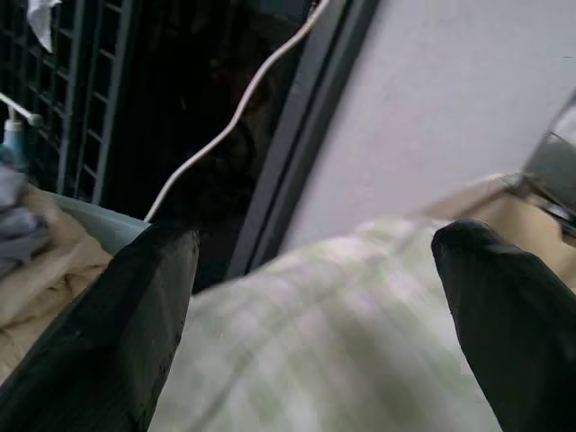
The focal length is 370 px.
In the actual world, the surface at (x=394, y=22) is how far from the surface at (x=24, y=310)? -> 0.671 m
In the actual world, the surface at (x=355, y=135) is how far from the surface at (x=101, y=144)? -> 0.837 m
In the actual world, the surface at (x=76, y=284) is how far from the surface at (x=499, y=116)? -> 0.614 m
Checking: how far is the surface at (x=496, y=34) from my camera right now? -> 0.557 m
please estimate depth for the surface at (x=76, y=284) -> 0.356 m
